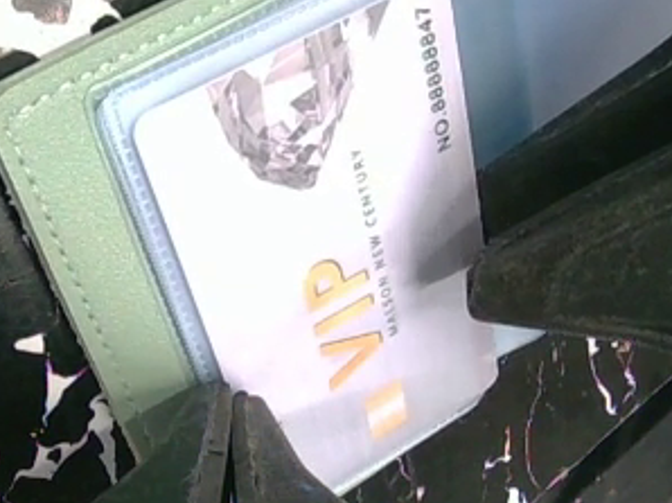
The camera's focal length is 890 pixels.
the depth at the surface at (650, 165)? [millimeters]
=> 135mm
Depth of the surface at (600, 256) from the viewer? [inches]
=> 5.5in
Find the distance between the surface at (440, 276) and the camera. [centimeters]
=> 16.4cm
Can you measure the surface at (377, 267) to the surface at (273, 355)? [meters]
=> 0.024m
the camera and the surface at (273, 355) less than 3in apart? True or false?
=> False
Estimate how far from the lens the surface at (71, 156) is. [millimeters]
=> 117mm
